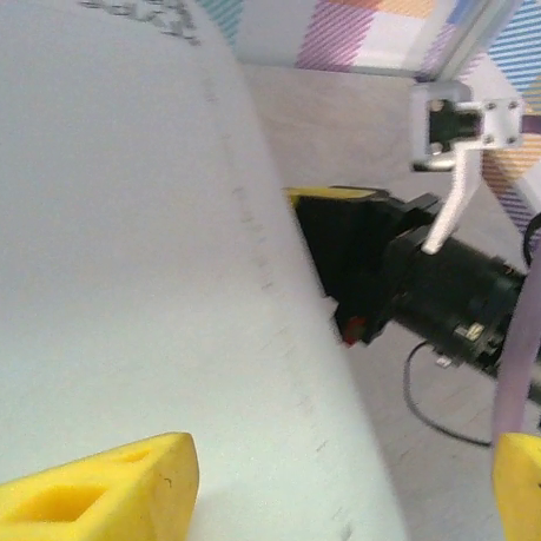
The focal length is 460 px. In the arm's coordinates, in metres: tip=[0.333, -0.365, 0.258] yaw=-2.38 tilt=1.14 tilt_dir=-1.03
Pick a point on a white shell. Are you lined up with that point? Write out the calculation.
White shell: at (113, 236)
Where the gripper would land if lowered vertically: (290, 491)
Offset right in the image ≈ -0.057 m
Offset up in the image ≈ 0.060 m
Image right, in the arm's axes = (cos(yaw), sin(yaw)) = (cos(-2.38), sin(-2.38)) = (-0.724, -0.690)
Image up, in the arm's axes = (-sin(yaw), cos(yaw)) = (0.690, -0.724)
Move = offset right × image right + offset up × image up = -0.057 × (-0.724, -0.690) + 0.060 × (0.690, -0.724) = (0.083, -0.004) m
New position = tip + move = (0.333, -0.365) + (0.083, -0.004) = (0.416, -0.369) m
Length of the move = √(0.083² + (-0.004)²) = 0.083 m
Lined up (within 0.02 m)? 0.083 ≥ 0.02, so no
